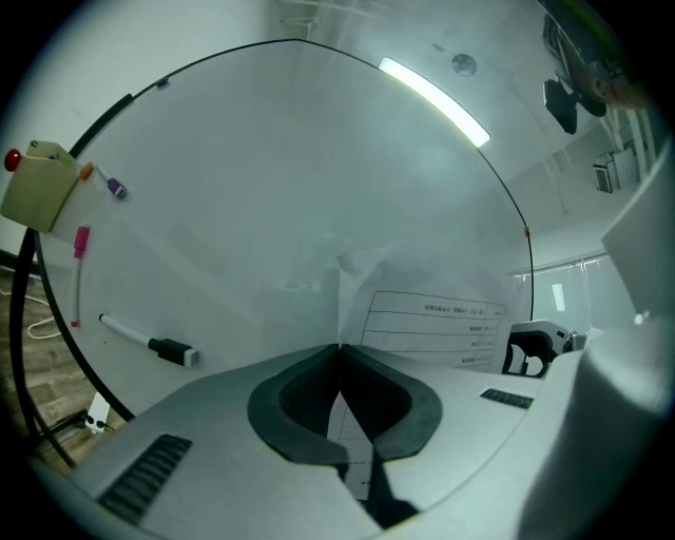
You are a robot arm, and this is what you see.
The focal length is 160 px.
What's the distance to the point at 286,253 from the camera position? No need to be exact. Its depth is about 13 cm.
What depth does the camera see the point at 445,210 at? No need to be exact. About 18 cm from the camera.
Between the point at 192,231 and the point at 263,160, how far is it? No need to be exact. The distance is about 9 cm.
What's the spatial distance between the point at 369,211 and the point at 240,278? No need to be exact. approx 13 cm
